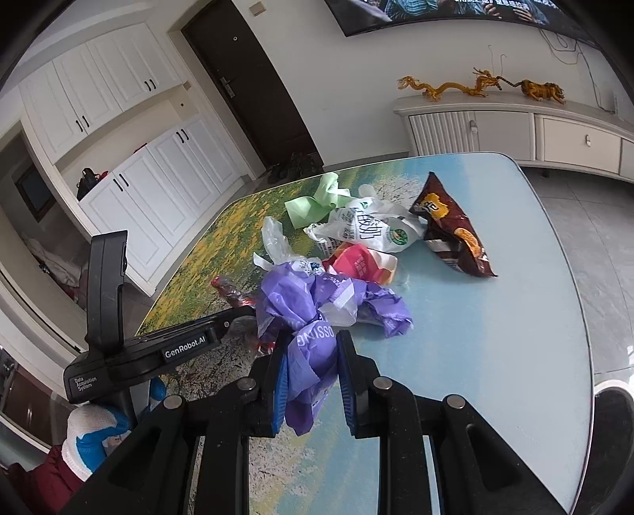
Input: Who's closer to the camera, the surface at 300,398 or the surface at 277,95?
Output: The surface at 300,398
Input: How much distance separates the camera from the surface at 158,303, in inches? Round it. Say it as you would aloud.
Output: Fifteen inches
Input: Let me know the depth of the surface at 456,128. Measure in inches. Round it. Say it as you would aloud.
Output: Twenty-nine inches
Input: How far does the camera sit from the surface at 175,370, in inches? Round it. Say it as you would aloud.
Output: Nine inches
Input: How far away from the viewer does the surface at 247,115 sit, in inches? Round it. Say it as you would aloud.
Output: Seventy-six inches
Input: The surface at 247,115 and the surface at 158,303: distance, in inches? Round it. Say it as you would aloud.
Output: Eighty-nine inches
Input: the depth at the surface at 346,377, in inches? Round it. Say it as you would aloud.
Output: Three inches
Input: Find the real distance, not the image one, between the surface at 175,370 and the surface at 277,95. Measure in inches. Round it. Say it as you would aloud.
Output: Eighty-six inches
